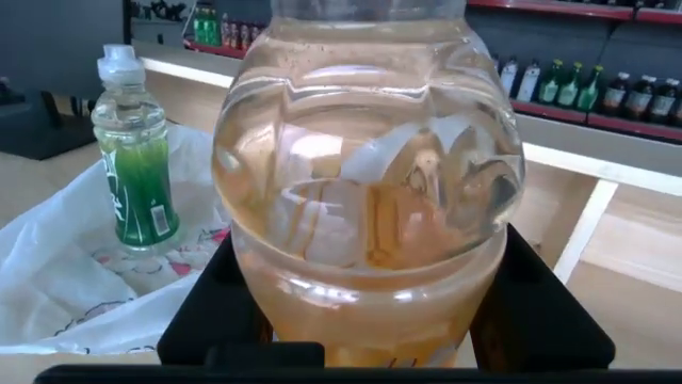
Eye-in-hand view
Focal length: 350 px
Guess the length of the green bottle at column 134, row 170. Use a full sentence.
The longest measurement of the green bottle at column 134, row 170 is around 21.6 centimetres.
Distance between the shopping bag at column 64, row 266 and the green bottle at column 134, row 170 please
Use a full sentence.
The vector from the shopping bag at column 64, row 266 to the green bottle at column 134, row 170 has a length of 13.1 centimetres.
